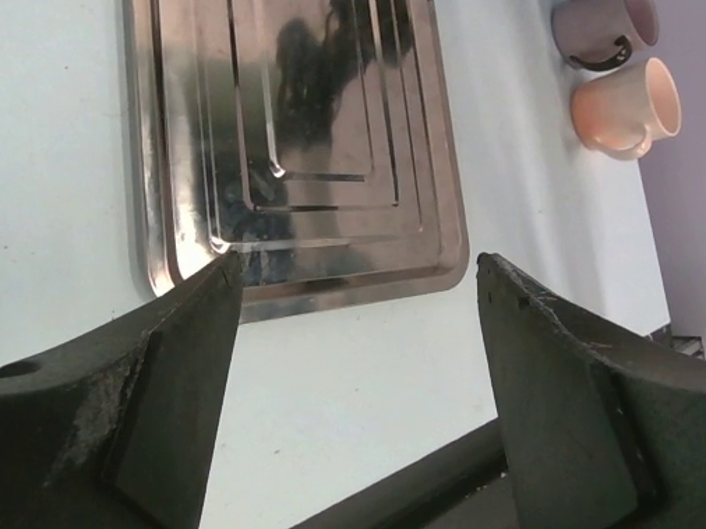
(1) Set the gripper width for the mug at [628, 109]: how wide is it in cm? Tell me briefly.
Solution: I'd say 11.9 centimetres.
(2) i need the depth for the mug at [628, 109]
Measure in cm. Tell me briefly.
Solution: Roughly 56.7 centimetres.
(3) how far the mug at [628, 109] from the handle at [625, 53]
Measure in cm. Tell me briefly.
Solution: approx 6.4 centimetres
